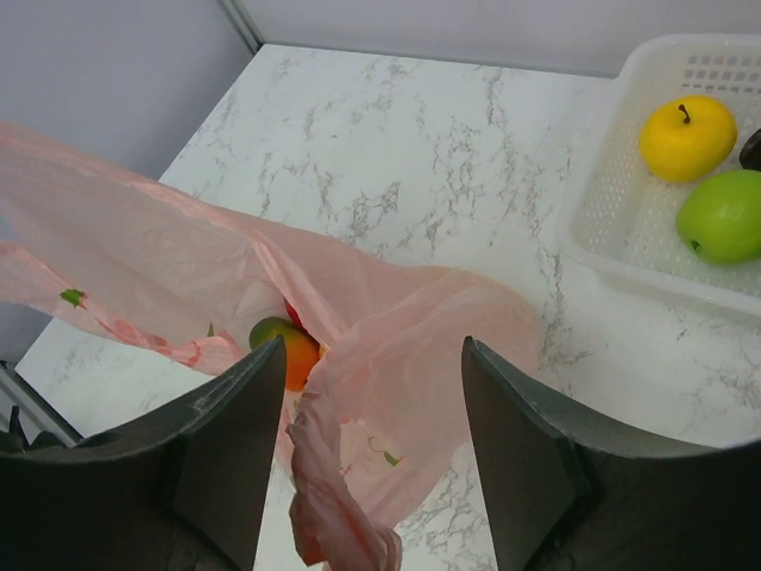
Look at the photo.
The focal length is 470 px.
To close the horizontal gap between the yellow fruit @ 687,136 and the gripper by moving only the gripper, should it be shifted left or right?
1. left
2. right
2

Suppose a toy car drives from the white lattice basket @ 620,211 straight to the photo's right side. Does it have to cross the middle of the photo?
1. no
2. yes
1

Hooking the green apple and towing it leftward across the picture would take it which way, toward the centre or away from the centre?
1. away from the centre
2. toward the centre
2

